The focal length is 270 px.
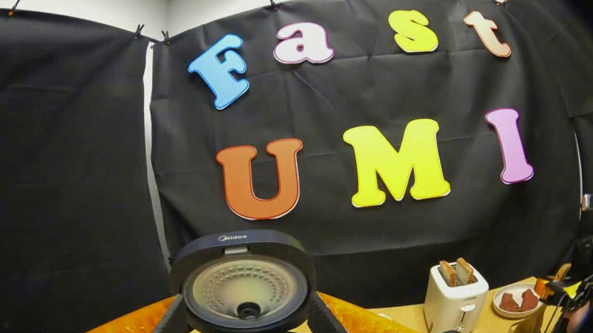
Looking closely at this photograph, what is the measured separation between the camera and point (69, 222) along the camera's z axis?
0.583 m

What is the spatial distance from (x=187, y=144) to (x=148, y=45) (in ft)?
2.208

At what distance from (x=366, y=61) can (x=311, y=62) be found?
0.667ft

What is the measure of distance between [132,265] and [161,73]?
972 millimetres

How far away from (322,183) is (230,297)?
1.819 ft

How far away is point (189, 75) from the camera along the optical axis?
1012mm

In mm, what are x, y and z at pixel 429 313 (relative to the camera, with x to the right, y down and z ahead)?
(332, 372, 455)

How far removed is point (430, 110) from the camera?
0.779m

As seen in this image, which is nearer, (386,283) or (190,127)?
(386,283)

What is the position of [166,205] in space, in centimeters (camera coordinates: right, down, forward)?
(-52.8, 18.1, 95.5)

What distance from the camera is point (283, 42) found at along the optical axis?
934 mm

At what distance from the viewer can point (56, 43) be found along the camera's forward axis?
1.850 feet

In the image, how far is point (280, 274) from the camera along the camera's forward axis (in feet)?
1.114

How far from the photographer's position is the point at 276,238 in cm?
31.3

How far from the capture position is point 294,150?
0.882 metres

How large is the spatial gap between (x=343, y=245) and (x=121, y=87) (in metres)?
1.104

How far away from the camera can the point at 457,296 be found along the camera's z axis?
372 millimetres

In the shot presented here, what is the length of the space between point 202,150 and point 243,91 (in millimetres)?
311

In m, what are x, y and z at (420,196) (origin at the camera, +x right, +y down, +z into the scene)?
(0.391, 0.099, 0.740)
